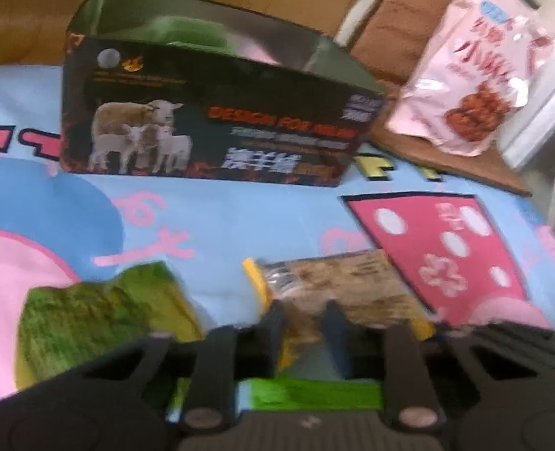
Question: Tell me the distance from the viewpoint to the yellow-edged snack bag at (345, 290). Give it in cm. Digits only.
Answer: 17.1

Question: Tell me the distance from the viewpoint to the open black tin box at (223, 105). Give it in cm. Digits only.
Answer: 19.1

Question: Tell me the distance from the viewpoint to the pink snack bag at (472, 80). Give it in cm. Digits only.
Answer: 34.6

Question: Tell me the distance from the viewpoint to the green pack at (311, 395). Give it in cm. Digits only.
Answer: 14.2

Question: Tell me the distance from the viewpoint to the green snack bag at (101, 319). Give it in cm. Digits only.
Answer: 13.6

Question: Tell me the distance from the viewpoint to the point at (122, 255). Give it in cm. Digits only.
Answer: 16.9

